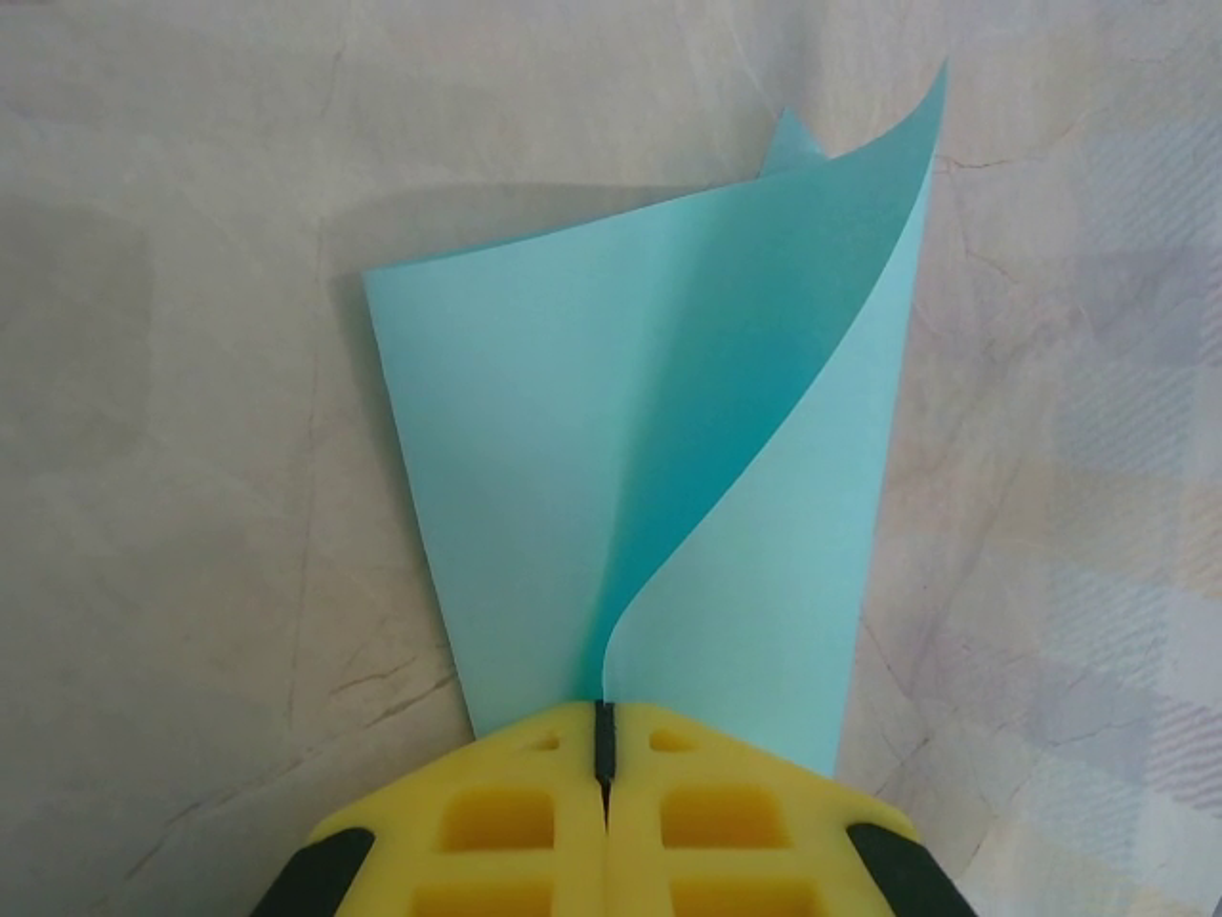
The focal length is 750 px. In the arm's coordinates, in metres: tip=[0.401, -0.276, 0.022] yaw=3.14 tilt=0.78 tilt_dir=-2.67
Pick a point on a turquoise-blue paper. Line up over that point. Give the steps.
Turquoise-blue paper: at (642, 400)
Going straight down, the gripper lands at: (588, 734)
Gap right in the image ≈ 0.004 m
Gap up in the image ≈ 0.043 m
Image right, in the arm's axes = (cos(yaw), sin(yaw)) = (cos(3.14), sin(3.14)) = (-1.000, 0.002)
Image up, in the arm's axes = (-sin(yaw), cos(yaw)) = (-0.002, -1.000)
Move = gap right * image right + gap up * image up = 0.004 * (-1.000, 0.002) + 0.043 * (-0.002, -1.000) = (-0.004, -0.043) m
New position = tip + move = (0.401, -0.276) + (-0.004, -0.043) = (0.397, -0.319) m
Length of the move = sqrt((-0.004)^2 + (-0.043)^2) = 0.043 m
Lined up already (within 0.02 m)? 0.043 >= 0.02, so no
